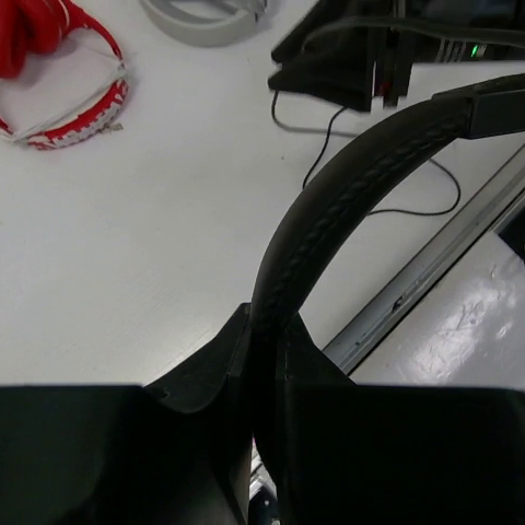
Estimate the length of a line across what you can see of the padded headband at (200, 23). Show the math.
Physical size ≈ 13.4 cm
Edges: (154, 23), (256, 23)
Apparent size = 256 - 154 = 102 px
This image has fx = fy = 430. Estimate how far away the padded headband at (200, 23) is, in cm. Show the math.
Depth = focal length × physical size / apparent size = 430 × 13.4 / 102 = 56.5 cm
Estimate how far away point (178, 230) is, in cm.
52.2
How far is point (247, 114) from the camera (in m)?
0.56
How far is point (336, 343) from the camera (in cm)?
50.6
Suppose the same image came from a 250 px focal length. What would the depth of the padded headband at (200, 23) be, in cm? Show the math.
Depth = focal length × physical size / apparent size = 250 × 13.4 / 102 = 32.8 cm
